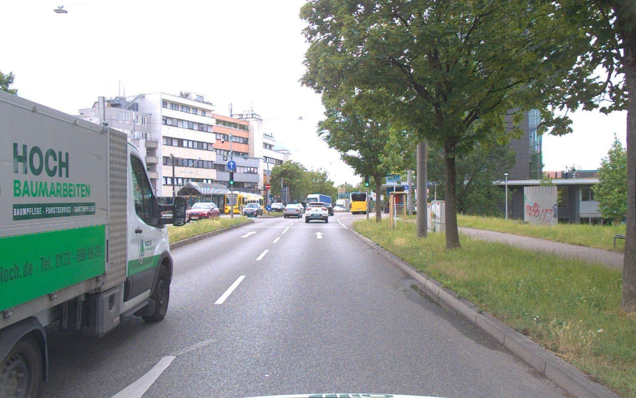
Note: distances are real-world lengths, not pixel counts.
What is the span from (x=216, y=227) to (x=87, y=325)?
22036mm

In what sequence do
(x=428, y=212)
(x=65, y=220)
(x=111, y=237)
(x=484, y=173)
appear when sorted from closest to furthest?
(x=65, y=220)
(x=111, y=237)
(x=428, y=212)
(x=484, y=173)

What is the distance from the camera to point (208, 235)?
74.1ft

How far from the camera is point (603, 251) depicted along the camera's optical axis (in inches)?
568

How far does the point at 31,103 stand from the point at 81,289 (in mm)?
1475

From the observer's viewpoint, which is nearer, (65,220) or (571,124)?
(65,220)

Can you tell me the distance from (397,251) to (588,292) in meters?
7.13

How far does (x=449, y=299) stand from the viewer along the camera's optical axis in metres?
8.34

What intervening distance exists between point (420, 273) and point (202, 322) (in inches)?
203

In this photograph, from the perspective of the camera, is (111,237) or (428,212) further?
(428,212)

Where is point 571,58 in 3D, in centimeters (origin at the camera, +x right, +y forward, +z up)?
(331, 713, 174)

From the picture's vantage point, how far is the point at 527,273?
9.33m

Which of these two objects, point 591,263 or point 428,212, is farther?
point 428,212

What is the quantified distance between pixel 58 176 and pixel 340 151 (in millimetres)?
28202

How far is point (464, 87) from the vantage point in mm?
12767

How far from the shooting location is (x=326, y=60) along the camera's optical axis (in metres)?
11.4

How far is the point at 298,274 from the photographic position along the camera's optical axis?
11.3 m

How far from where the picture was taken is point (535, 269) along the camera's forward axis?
9.64 meters

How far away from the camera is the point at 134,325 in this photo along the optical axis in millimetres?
5760

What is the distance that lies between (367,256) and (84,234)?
11.1m

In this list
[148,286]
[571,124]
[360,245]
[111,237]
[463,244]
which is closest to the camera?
[111,237]

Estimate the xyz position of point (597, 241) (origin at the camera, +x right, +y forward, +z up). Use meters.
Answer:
(8.35, 16.25, -1.32)

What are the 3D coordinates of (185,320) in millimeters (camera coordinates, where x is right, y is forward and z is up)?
(-1769, 6884, -1527)
